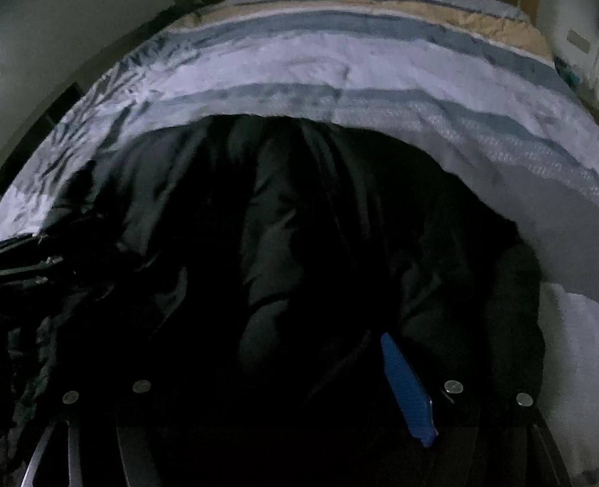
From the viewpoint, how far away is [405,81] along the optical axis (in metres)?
0.345

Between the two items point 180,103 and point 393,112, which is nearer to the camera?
point 393,112

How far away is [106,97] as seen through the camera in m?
0.569

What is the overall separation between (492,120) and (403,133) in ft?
0.519

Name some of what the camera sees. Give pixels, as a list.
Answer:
- jacket [313,234]

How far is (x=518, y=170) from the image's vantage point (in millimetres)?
227

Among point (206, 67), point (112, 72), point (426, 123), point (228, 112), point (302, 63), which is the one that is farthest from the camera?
point (112, 72)

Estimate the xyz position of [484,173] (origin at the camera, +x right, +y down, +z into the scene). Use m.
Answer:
(0.200, -0.080, 0.233)

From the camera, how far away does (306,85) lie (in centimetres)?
37.1

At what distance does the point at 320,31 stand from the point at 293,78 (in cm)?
29.8

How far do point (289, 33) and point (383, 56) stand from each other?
288 millimetres

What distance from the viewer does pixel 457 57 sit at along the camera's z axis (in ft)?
1.315

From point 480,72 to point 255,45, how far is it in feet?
1.648

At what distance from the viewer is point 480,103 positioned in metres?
0.297

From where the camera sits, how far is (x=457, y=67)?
37.0 cm

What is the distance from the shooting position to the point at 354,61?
0.402 metres

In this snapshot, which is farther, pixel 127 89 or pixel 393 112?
pixel 127 89

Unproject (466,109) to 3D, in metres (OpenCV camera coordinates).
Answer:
(0.237, -0.196, 0.293)
